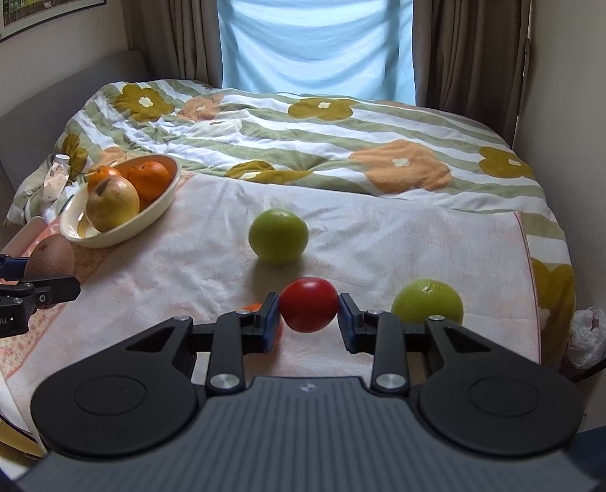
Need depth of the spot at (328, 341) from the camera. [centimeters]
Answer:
20.4cm
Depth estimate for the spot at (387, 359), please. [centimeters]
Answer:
6.7cm
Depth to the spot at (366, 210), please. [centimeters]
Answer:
31.5cm
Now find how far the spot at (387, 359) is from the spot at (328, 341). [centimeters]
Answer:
14.5cm
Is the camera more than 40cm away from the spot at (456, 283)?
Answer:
no
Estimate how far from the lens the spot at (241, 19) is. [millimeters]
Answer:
1241mm
